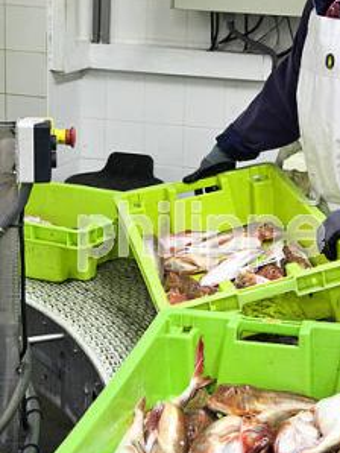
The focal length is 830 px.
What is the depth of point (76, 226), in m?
2.104
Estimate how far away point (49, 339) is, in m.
1.855
